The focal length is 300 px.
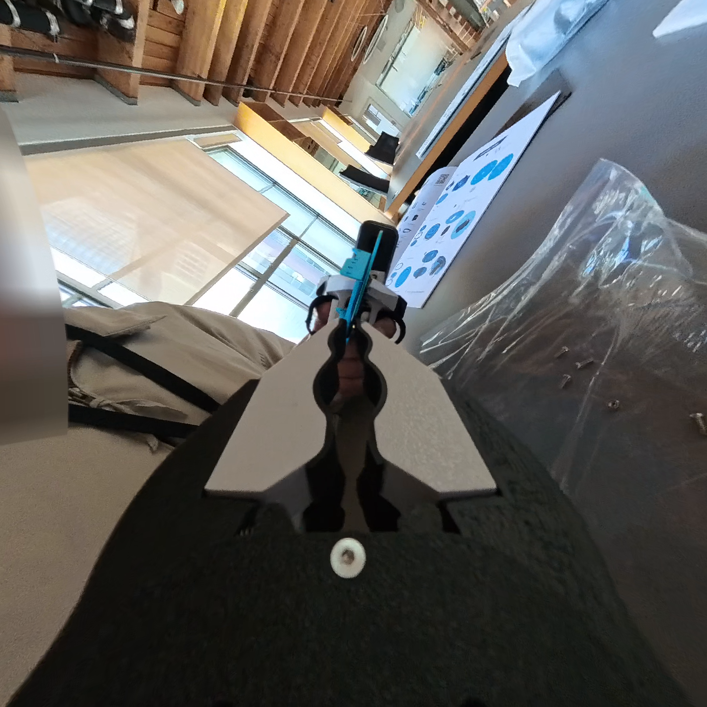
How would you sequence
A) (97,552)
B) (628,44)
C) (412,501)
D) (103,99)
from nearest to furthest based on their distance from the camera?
(412,501) → (97,552) → (628,44) → (103,99)

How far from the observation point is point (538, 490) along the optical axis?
0.209 feet

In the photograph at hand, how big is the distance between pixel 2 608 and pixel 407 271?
496 millimetres

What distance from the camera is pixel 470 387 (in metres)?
0.207

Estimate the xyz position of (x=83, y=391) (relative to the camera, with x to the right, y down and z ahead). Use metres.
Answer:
(-0.236, 0.033, 0.259)

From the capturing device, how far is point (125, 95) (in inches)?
114.00

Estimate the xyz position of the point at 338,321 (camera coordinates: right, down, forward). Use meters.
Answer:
(-0.006, -0.014, 0.128)

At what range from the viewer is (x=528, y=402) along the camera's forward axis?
0.161 metres

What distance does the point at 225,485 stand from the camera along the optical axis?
6.5 cm

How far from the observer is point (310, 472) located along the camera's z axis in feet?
0.225

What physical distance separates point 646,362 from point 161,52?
17.033 ft

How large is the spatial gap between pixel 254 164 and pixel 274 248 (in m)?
1.687

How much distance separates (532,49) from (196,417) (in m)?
0.659

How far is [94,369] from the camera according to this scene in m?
0.277

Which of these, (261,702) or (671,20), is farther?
(671,20)

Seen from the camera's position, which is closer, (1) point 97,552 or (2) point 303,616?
(2) point 303,616

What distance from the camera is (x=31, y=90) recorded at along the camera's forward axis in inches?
89.74

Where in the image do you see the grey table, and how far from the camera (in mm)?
(650, 115), 197 mm
